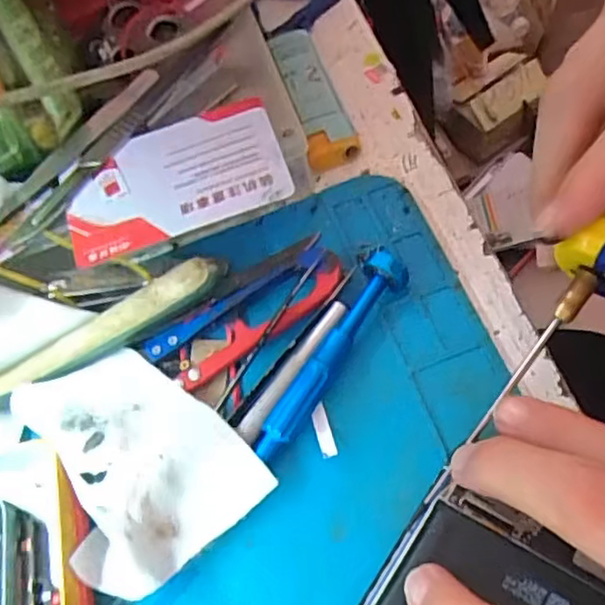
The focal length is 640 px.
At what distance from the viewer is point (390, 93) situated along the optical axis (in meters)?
0.31

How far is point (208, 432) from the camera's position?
0.22 meters

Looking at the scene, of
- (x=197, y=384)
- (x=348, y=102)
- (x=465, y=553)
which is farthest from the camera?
(x=348, y=102)

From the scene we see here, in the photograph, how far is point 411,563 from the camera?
185mm

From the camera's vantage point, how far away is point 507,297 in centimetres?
23.6

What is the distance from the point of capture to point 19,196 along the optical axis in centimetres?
26.3

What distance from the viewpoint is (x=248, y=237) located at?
26.9 centimetres

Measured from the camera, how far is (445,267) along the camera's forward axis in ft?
0.81

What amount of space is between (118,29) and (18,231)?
0.10 metres

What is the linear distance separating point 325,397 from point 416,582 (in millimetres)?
74

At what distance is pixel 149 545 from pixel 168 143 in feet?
0.50

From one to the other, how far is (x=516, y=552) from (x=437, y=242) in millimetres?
122

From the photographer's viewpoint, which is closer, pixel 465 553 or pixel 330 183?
pixel 465 553

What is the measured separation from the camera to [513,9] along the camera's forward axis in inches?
58.79

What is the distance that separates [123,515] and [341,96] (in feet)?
0.67

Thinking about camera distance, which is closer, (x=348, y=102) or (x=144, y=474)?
(x=144, y=474)

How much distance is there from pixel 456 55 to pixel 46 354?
125.9 cm

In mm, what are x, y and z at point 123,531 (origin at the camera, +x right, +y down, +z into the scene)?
(-54, 71, 195)

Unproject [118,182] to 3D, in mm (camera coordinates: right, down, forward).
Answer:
(-68, -43, 263)

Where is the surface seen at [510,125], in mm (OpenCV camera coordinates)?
(419, -339, 1313)

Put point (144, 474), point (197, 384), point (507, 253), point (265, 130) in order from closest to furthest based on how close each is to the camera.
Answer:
point (144, 474)
point (197, 384)
point (265, 130)
point (507, 253)

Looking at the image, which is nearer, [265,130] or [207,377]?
[207,377]

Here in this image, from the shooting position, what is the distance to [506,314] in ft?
0.77
